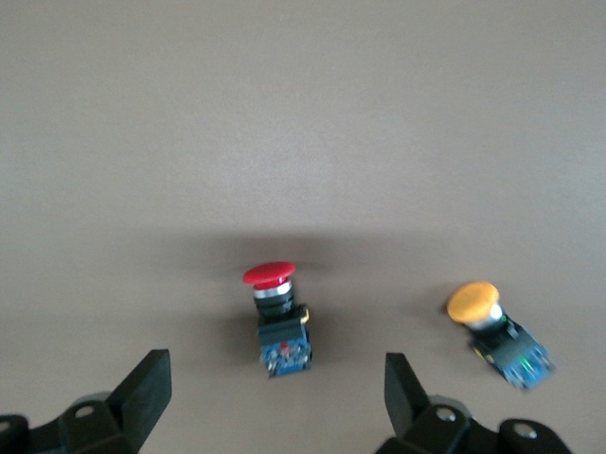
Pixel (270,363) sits 27 centimetres from the camera.
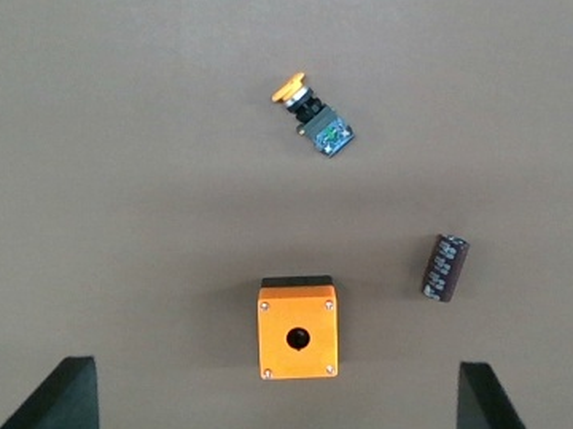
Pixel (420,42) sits 57 centimetres from the camera.
